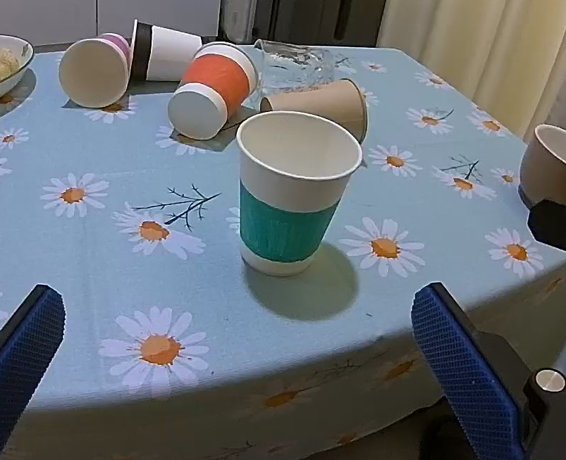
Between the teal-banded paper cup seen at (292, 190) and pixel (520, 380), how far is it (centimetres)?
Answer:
17.5 cm.
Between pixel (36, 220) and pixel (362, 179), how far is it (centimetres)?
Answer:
28.2 cm.
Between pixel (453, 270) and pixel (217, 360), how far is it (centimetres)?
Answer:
19.5 cm.
